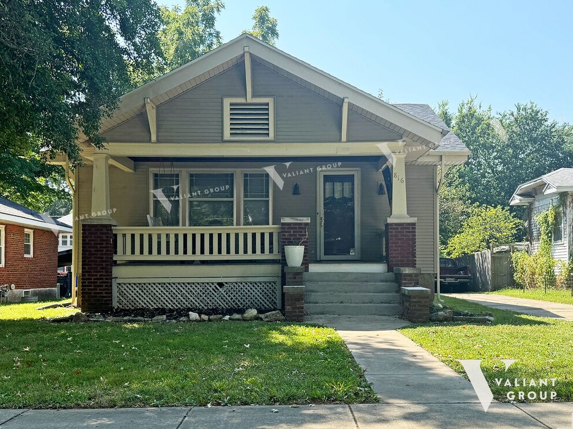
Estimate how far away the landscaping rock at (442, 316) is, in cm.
1007.0
